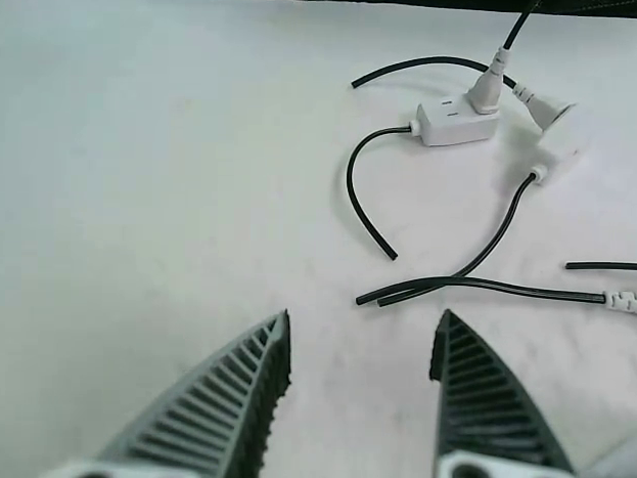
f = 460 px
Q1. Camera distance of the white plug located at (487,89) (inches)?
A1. 11.4in.

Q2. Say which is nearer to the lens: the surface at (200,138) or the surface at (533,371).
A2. The surface at (533,371).

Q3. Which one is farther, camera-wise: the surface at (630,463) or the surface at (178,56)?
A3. The surface at (178,56).

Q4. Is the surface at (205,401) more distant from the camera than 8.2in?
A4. No.

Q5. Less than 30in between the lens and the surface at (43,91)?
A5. Yes.

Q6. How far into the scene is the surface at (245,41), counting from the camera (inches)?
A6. 15.7in.

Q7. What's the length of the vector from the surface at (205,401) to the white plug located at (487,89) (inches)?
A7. 10.4in.

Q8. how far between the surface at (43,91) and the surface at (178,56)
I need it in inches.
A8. 4.4in.

